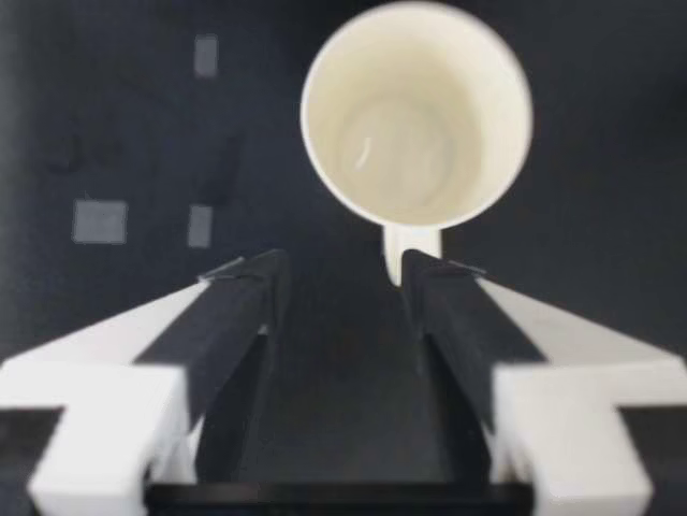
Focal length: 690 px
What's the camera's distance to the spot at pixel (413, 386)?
about 32.5 centimeters
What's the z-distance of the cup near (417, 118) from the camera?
about 32.5 centimeters
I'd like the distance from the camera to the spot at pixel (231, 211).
about 32.3 centimeters
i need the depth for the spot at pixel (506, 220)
about 32.8 centimeters
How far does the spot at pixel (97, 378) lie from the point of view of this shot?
about 6.8 centimeters
